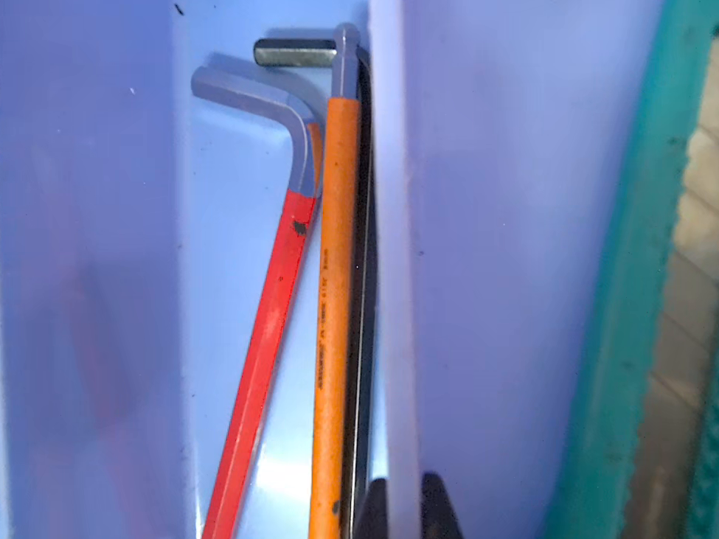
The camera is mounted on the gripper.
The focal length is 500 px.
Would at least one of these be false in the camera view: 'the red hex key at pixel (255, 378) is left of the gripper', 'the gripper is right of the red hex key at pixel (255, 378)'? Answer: no
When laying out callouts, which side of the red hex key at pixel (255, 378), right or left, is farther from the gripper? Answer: left
